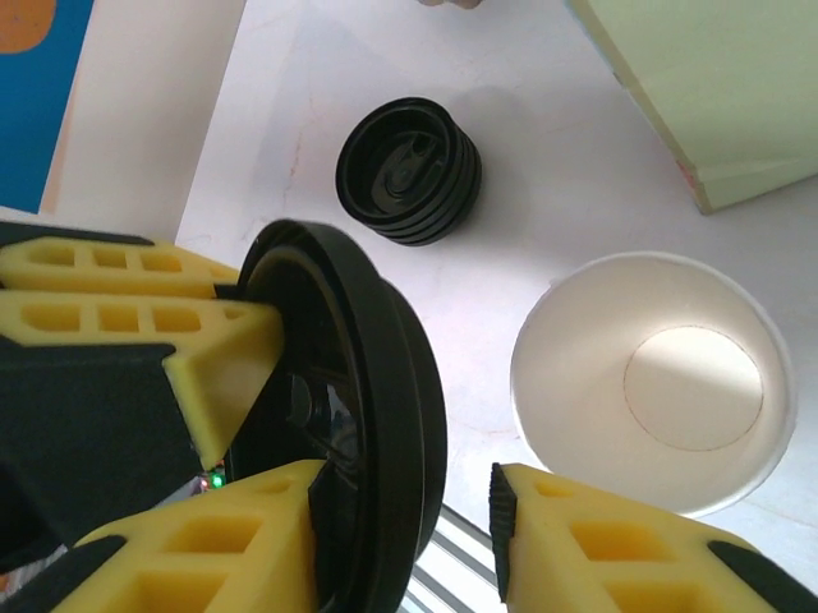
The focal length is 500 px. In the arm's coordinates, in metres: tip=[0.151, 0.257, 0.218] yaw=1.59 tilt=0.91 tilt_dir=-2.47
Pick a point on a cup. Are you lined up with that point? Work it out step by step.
Cup: pixel (655, 386)
Where the gripper would land if it went straight down: (413, 485)
Offset right in the picture ≈ -0.002 m
Offset up in the picture ≈ 0.028 m
Picture right, in the arm's axes = (cos(yaw), sin(yaw)) = (cos(1.59), sin(1.59)) = (-0.019, 1.000)
Picture up, in the arm's axes = (-sin(yaw), cos(yaw)) = (-1.000, -0.019)
Move = offset right × picture right + offset up × picture up = -0.002 × (-0.019, 1.000) + 0.028 × (-1.000, -0.019) = (-0.028, -0.003) m
Target = tip + move = (0.151, 0.257) + (-0.028, -0.003) = (0.123, 0.254) m
Length of the move = √((-0.028)² + (-0.003)²) = 0.028 m
Lined up (within 0.02 m)? 0.028 ≥ 0.02, so no
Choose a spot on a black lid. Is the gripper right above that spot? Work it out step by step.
Black lid: pixel (410, 169)
Where the gripper would land if it went straight down: (413, 485)
Offset right in the picture ≈ -0.130 m
Offset up in the picture ≈ 0.174 m
Picture right, in the arm's axes = (cos(yaw), sin(yaw)) = (cos(1.59), sin(1.59)) = (-0.019, 1.000)
Picture up, in the arm's axes = (-sin(yaw), cos(yaw)) = (-1.000, -0.019)
Move = offset right × picture right + offset up × picture up = -0.130 × (-0.019, 1.000) + 0.174 × (-1.000, -0.019) = (-0.172, -0.133) m
Target = tip + move = (0.151, 0.257) + (-0.172, -0.133) = (-0.021, 0.124) m
Length of the move = √((-0.172)² + (-0.133)²) = 0.217 m
Lined up (within 0.02 m)? 0.217 ≥ 0.02, so no
